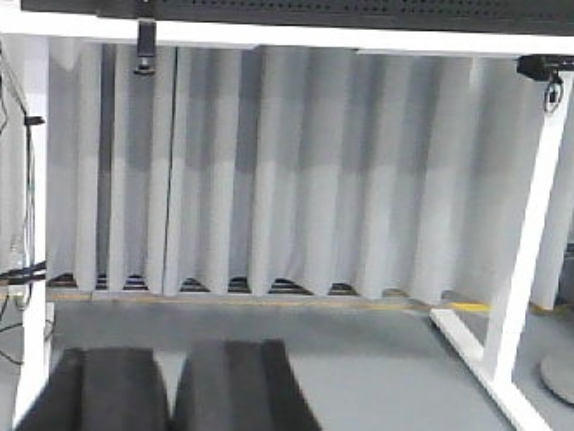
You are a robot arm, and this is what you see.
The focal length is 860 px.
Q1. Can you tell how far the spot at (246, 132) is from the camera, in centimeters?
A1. 218 centimeters

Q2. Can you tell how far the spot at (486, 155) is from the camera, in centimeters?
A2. 234 centimeters

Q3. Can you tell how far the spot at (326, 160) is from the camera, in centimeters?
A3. 223 centimeters

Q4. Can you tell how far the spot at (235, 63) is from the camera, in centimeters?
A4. 207 centimeters

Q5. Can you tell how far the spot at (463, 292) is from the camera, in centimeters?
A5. 250 centimeters

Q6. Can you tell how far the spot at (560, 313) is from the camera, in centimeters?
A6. 250 centimeters

